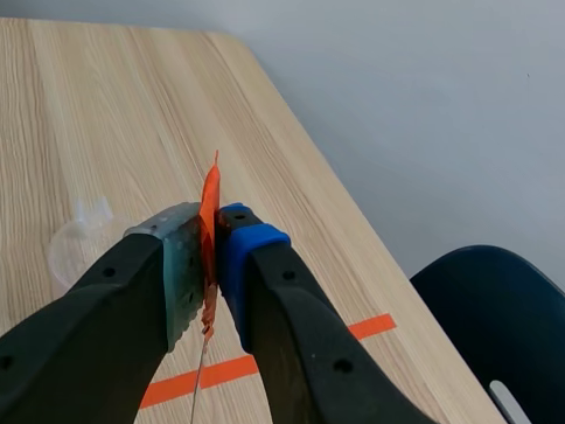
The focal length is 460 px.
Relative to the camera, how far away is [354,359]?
0.221 ft

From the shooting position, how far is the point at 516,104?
93.2 centimetres

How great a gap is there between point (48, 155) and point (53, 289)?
0.198 m

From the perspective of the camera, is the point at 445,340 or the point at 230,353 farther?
the point at 445,340

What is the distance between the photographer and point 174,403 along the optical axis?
0.419 meters

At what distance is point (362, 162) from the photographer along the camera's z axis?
43.06 inches

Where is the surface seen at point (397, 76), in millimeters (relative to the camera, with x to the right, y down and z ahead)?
(231, -274, 935)

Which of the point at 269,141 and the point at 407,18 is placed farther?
the point at 407,18

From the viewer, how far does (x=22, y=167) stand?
0.537 m

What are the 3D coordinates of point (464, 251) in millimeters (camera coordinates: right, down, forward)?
(252, 55, 648)

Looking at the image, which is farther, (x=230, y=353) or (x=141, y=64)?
(x=141, y=64)

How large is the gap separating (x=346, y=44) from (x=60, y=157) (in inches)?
23.27

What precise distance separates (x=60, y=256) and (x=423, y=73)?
0.776 meters

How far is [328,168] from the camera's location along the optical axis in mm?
734

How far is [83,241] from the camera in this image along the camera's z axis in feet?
1.402

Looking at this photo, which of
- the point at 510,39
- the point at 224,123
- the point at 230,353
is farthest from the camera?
the point at 510,39

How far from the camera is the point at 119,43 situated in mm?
775

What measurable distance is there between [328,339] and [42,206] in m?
0.525

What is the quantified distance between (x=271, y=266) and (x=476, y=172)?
41.90 inches

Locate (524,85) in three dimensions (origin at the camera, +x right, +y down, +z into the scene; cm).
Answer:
(46.7, -24.4, 90.2)

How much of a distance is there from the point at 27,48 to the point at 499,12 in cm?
79.9

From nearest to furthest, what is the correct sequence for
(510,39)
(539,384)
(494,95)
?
(539,384), (510,39), (494,95)

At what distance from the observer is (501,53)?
86.9 cm
